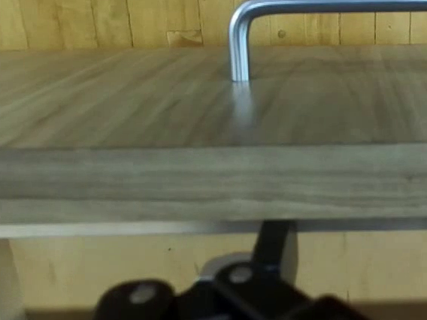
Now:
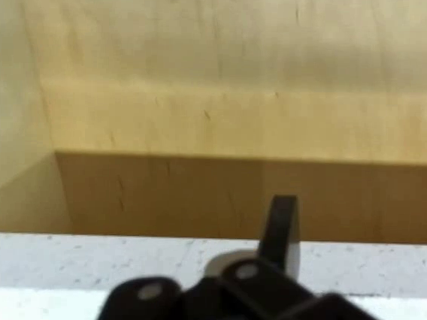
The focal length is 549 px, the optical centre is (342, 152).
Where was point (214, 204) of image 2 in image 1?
out of view
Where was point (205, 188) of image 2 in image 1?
out of view
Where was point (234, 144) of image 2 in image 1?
hidden
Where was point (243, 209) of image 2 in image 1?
out of view
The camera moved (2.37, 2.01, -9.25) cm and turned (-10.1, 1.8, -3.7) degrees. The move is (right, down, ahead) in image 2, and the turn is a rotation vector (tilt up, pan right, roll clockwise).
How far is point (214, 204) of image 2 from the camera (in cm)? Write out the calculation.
In image 1: out of view, so can't triangulate
Depth ≈ 38.9 cm
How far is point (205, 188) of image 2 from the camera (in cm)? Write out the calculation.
In image 1: out of view, so can't triangulate
Depth ≈ 38.2 cm
